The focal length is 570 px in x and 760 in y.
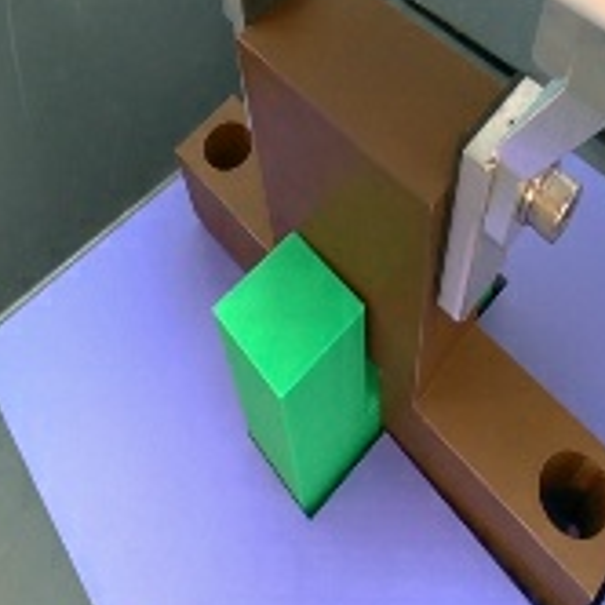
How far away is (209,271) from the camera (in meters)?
0.233

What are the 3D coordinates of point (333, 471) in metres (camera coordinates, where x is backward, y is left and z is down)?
(-0.185, -0.010, 0.042)

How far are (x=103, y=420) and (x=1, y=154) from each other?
0.453 ft

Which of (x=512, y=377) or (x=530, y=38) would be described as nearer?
(x=512, y=377)

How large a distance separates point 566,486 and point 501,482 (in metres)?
0.029

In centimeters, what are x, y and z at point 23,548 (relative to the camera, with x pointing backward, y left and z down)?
(-24.4, 11.7, 7.8)

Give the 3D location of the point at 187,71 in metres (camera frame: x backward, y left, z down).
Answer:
(-0.330, 0.065, -0.100)

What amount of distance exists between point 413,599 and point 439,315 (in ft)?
0.225

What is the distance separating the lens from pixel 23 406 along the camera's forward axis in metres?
0.212

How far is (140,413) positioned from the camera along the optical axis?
20.6 cm

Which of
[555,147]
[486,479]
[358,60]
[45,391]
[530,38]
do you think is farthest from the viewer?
[530,38]

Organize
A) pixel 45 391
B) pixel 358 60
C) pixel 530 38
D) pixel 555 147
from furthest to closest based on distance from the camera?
pixel 530 38
pixel 45 391
pixel 358 60
pixel 555 147

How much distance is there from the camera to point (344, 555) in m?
0.175

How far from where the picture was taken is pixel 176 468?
0.638 ft

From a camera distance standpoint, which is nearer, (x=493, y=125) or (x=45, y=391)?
(x=493, y=125)

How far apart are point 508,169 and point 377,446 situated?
0.104 m

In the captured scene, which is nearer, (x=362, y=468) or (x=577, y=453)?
(x=577, y=453)

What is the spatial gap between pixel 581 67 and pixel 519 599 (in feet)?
0.400

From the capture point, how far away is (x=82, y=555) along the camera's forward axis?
184 millimetres

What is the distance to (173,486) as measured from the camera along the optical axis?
0.629 feet

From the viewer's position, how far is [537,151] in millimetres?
99

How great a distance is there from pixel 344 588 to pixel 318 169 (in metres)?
0.096

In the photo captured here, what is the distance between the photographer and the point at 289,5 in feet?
0.449
